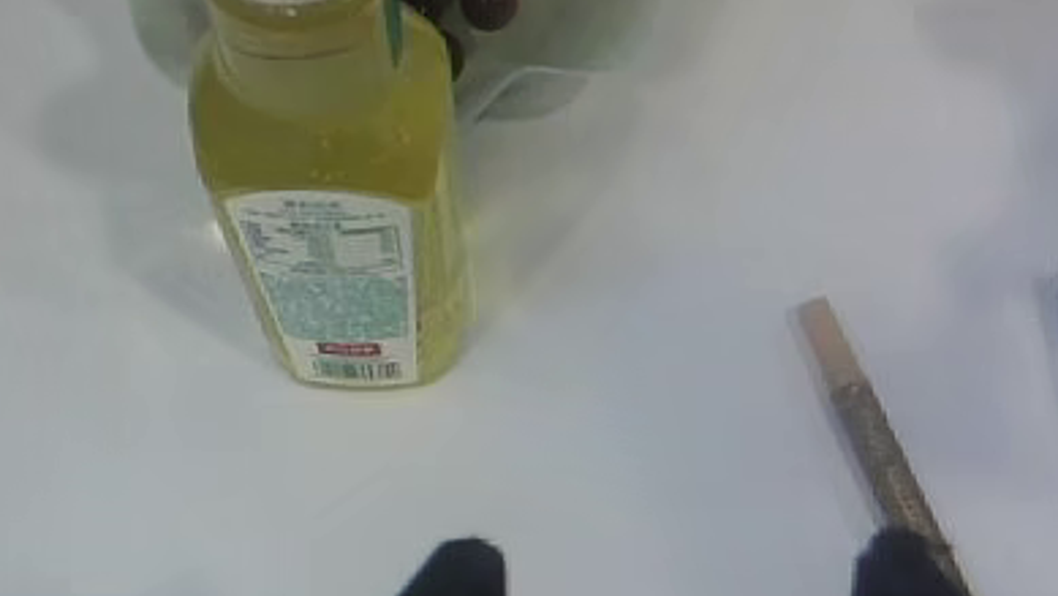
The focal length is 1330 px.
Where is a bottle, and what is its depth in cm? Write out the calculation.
Location: (322, 83)
Endpoints: (192, 102), (449, 78)
Size in pixels = sqrt((449 - 192)^2 + (102 - 78)^2) = 258 px
Actual size ≈ 6.0 cm
Distance = focal length * actual size / size in pixels = 1330 * 6.0 / 258 = 30.9 cm
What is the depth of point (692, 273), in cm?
45.7
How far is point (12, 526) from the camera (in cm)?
39.8
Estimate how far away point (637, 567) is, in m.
0.409
